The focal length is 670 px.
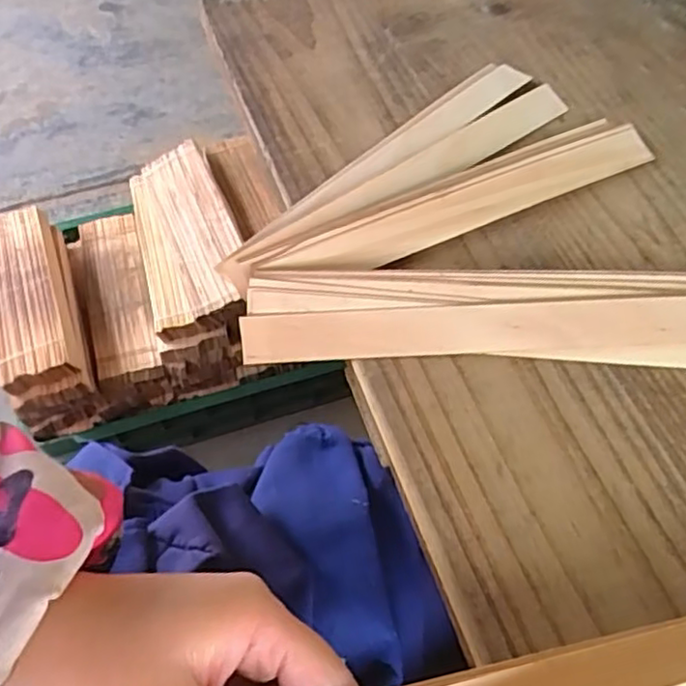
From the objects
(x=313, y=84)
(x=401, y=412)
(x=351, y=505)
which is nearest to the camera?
(x=401, y=412)

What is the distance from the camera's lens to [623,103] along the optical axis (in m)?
0.419

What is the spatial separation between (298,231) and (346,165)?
64mm

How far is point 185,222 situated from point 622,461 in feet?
1.886

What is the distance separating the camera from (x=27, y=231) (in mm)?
770

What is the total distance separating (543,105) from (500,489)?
0.251m

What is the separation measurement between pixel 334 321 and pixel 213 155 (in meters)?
0.547

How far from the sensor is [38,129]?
1.156 metres

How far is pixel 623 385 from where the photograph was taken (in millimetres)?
310

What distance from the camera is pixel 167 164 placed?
2.561 ft

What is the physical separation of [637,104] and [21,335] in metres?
0.602

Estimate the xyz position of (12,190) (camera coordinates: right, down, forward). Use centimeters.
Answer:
(-53.2, -24.5, 107.8)

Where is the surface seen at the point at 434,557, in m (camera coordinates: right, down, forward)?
(0.036, 0.085, 0.268)

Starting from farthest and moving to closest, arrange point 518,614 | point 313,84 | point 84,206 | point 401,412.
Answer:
point 84,206
point 313,84
point 401,412
point 518,614

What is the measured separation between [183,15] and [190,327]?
34.47 inches

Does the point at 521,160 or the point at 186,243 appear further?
the point at 186,243

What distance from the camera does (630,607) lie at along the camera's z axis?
25.6 centimetres

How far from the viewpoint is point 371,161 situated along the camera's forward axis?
389 mm

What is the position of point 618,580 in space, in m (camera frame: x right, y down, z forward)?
(0.108, 0.093, 0.262)

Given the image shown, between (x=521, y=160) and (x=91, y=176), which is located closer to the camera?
(x=521, y=160)

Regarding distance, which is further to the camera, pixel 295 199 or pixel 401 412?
pixel 295 199

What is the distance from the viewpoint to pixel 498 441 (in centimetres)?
29.6

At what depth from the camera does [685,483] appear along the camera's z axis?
0.930 ft
